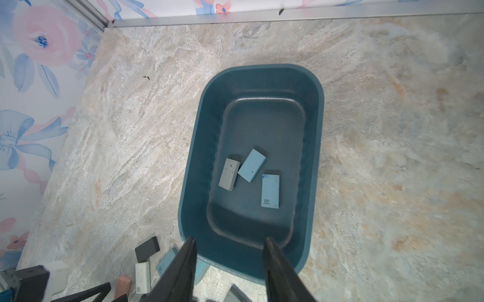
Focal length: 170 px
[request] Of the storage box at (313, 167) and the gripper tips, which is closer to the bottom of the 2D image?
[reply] the gripper tips
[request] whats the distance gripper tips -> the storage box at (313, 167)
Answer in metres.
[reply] 0.131 m
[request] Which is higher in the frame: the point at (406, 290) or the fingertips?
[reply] the fingertips
